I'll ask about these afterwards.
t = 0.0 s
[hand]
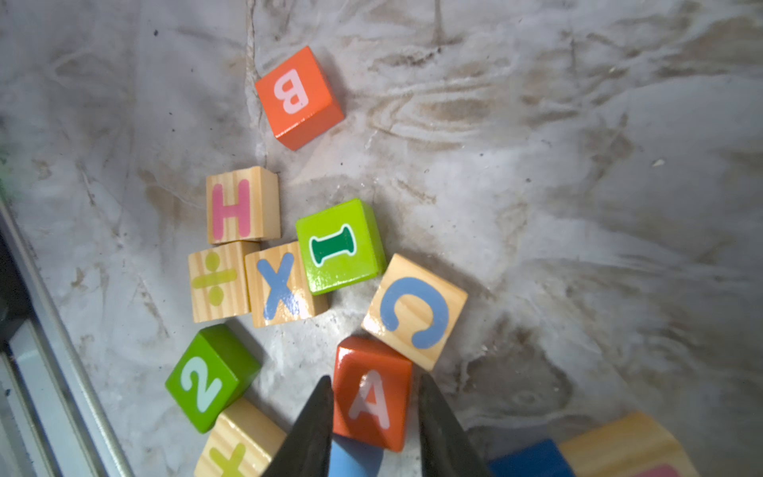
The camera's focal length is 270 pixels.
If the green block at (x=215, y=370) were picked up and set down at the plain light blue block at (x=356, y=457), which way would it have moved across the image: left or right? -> right
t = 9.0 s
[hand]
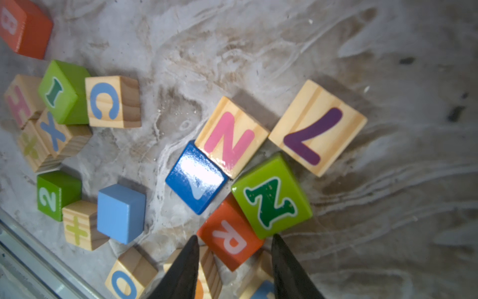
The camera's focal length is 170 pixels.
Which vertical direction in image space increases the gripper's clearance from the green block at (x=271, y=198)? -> down
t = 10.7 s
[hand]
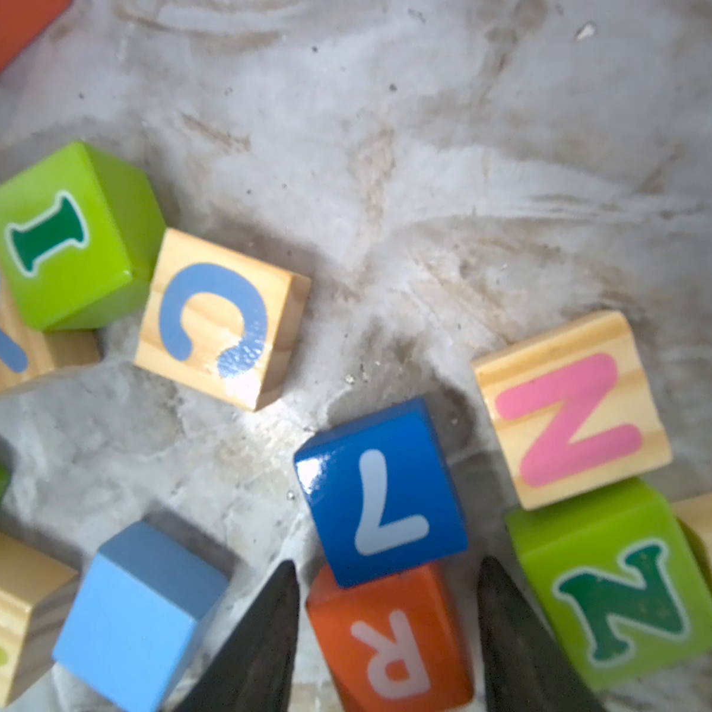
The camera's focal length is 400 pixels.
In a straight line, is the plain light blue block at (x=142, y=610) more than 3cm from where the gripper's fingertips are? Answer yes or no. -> yes
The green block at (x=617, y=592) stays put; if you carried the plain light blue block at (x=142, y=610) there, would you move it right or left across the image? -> right
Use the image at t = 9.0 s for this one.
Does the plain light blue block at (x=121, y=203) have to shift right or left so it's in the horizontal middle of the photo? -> right
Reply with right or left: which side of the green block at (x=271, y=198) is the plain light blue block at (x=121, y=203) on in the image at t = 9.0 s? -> left
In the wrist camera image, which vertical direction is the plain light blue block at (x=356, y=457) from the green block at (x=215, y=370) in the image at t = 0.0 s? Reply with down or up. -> down
